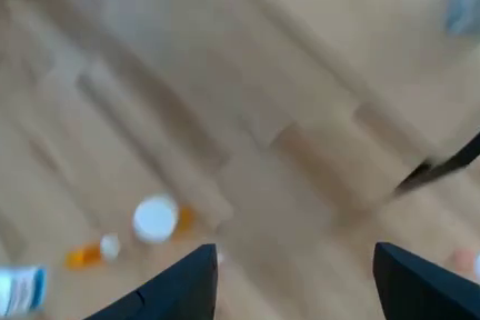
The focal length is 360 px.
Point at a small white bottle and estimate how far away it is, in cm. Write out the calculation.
Location: (1, 293)
Edge pixels: (1, 267), (1, 318)
Apparent size = 318 - 267 = 51 px
Real size ≈ 5.6 cm
Distance = focal length * real size / apparent size = 360 * 5.6 / 51 = 39.5 cm
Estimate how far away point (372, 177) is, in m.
0.418
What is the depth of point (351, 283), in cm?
40.8
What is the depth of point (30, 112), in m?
0.479
